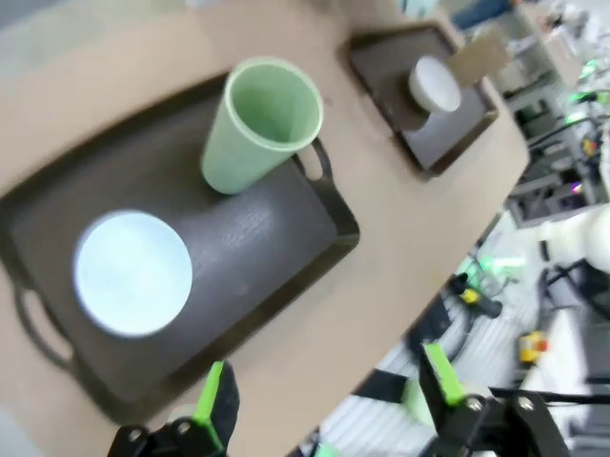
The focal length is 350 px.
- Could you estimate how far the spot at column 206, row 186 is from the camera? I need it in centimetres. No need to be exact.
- 40 cm
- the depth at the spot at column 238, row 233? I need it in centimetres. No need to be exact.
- 42 cm
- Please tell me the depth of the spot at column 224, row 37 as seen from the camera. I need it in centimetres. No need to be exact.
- 45 cm
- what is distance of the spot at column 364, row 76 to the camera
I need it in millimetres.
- 547 mm
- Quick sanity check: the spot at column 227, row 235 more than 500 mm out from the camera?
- Nope
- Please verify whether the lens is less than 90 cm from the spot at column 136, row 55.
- Yep
